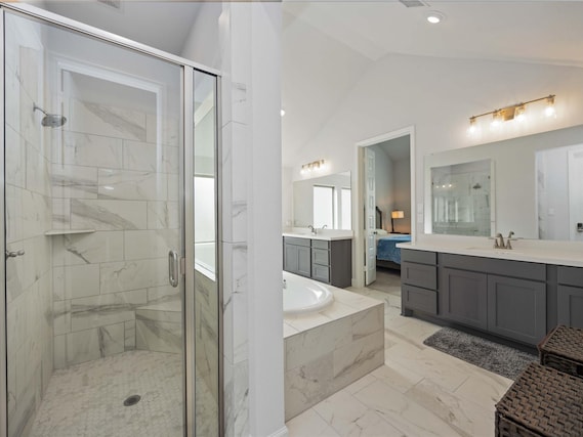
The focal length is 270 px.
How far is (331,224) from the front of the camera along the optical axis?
472 centimetres

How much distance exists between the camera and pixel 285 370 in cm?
154

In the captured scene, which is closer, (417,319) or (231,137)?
(231,137)

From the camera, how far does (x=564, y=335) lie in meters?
1.28

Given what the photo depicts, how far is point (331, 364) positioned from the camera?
1.74 metres

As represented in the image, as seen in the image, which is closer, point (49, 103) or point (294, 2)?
point (49, 103)

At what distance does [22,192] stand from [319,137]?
4.15 m

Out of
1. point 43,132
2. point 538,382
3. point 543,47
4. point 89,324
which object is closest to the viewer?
point 538,382

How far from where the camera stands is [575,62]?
2.17 meters

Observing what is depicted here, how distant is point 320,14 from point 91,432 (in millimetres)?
3715

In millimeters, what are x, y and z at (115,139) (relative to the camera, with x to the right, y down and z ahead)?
(-1112, -497, 1678)

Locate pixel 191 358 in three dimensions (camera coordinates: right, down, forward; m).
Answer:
(-0.50, 0.70, 1.33)

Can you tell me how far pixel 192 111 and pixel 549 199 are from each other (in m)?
2.98

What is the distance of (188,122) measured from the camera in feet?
4.33

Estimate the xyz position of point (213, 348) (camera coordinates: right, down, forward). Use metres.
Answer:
(-0.39, 0.64, 1.33)

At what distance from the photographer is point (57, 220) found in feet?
5.41

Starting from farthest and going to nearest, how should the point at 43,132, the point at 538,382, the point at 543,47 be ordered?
1. the point at 543,47
2. the point at 43,132
3. the point at 538,382

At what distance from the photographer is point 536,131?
2470mm

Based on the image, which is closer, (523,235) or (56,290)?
(56,290)

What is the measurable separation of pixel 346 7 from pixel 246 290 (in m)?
2.71

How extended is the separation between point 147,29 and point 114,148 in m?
1.34

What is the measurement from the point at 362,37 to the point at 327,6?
2.13 ft

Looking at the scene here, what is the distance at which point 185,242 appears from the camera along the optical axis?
132 cm
